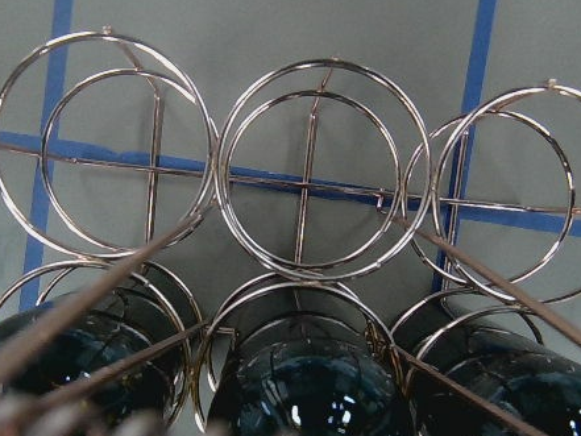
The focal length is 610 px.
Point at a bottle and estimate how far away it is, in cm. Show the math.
Position in the image: (302, 373)
Endpoints: (218, 421), (388, 362)
Size in pixels = sqrt((388 - 218)^2 + (421 - 362)^2) = 180 px
Real size ≈ 6.1 cm
Depth = focal length * real size / size in pixels = 610 * 6.1 / 180 = 20.7 cm
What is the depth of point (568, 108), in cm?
34.8
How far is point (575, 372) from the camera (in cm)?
20.2
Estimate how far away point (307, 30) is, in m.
0.340
